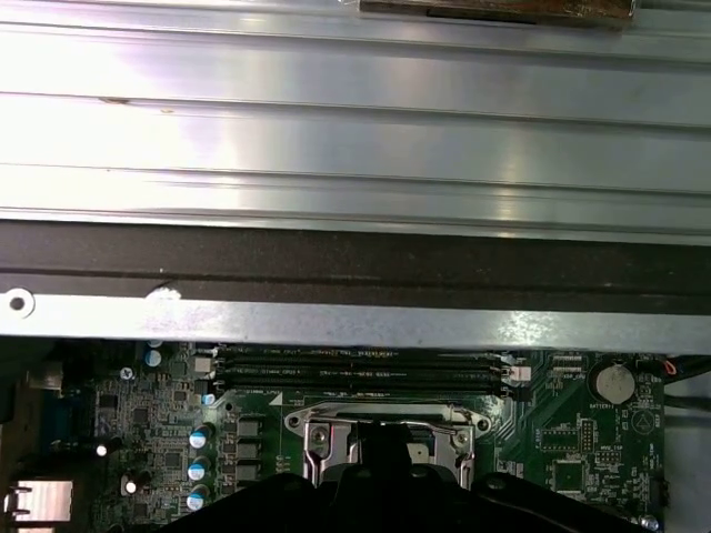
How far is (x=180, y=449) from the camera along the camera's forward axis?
0.212 meters

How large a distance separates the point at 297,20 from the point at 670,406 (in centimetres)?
30.0

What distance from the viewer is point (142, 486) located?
0.674 ft

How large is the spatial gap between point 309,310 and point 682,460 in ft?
0.883

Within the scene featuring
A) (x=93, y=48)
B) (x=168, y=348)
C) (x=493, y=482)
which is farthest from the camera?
(x=93, y=48)

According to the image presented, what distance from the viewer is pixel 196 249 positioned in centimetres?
6.9

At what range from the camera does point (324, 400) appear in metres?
0.216

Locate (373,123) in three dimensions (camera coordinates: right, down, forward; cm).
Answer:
(1.0, -8.5, 25.2)

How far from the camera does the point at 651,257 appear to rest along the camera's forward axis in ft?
0.239

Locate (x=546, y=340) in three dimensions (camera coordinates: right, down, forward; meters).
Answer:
(0.032, 0.011, 0.073)

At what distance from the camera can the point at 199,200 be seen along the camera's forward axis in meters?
0.250

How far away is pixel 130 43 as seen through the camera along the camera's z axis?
24.2cm

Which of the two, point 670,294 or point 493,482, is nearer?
point 670,294

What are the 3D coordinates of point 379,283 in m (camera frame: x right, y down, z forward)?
(0.004, 0.002, 0.071)

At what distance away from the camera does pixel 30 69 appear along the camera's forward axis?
0.238 meters

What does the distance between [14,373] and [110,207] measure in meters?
0.110

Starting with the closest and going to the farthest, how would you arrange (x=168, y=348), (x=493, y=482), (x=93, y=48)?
(x=493, y=482) → (x=168, y=348) → (x=93, y=48)

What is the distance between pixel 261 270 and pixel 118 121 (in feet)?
0.747

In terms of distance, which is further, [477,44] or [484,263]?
[477,44]

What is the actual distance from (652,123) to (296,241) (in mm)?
275

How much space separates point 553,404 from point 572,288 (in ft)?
0.575

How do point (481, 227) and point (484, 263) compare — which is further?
point (481, 227)

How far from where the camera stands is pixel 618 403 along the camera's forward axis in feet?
0.732
